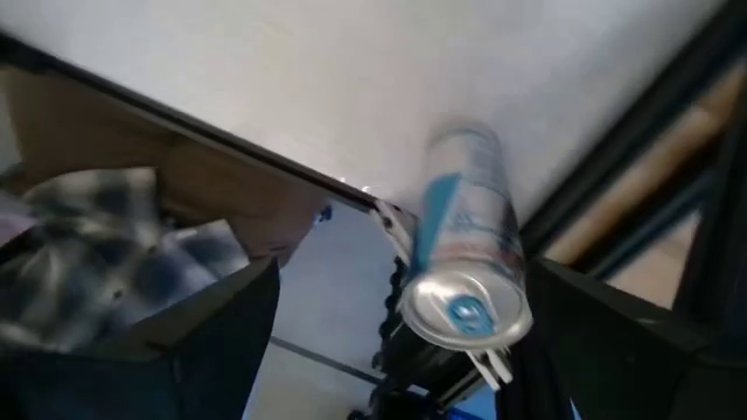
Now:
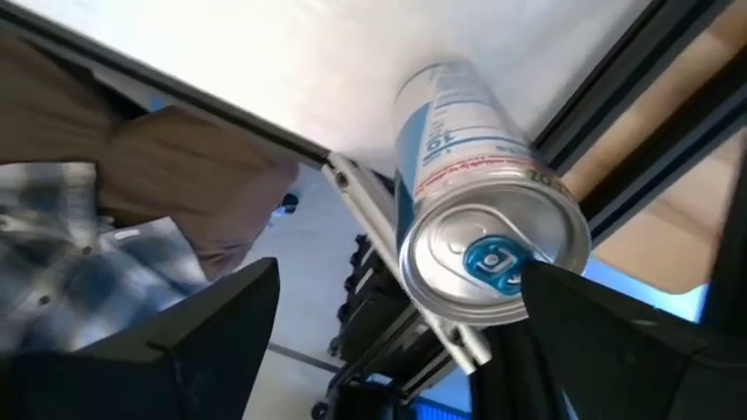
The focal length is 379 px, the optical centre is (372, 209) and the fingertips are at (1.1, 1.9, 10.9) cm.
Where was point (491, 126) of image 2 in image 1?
[497, 218]
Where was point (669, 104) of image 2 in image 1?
[668, 164]
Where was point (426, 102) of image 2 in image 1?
[457, 170]
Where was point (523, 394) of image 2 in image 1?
[536, 408]
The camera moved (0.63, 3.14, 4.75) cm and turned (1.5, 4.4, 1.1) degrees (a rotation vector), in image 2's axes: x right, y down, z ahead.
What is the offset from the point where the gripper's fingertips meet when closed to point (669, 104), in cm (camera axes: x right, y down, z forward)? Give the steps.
In image 1: (668, 164)
Lens distortion: small
Without the rotation = (668, 164) rotated by (-1.5, -4.4, -1.1) degrees = (622, 171)
Disparity in y = 171 - 104 = 67 px
Pixels from centre = 171 - 209 = -38 px
Depth = (focal length * move down - pixels from centre * move ahead) / disparity = (379 * 3.14 - (-38) * 4.75) / 67 = (1190.06 - (-180.5)) / 67 = 1370.56 / 67 = 20.5 cm
Right of the camera ~ 16.3 cm
Down from the camera ~ -5.7 cm
Offset = (right, down, depth) - fingertips = (16.3, -5.7, 20.5) - (1.1, 1.9, 10.9) = (15.2, -7.6, 9.6) cm
Between the fingers? no
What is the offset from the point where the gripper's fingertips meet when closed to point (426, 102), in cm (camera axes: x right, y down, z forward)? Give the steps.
In image 1: (457, 170)
Lens distortion: small
Without the rotation = (457, 170) rotated by (-1.5, -4.4, -1.1) degrees = (426, 179)
Disparity in y = 179 - 102 = 77 px
Pixels from centre = 179 - 209 = -30 px
Depth = (focal length * move down - pixels from centre * move ahead) / disparity = (379 * 3.14 - (-30) * 4.75) / 77 = (1190.06 - (-142.5)) / 77 = 1332.56 / 77 = 17.3 cm
Right of the camera = (x - centre x) * depth / focal length = (426 - 372) * 17.3 / 379 = 2.5 cm
Down from the camera = (y - centre y) * depth / focal length = (102 - 209) * 17.3 / 379 = -4.9 cm
Offset = (right, down, depth) - fingertips = (2.5, -4.9, 17.3) - (1.1, 1.9, 10.9) = (1.4, -6.8, 6.4) cm
Between the fingers? no
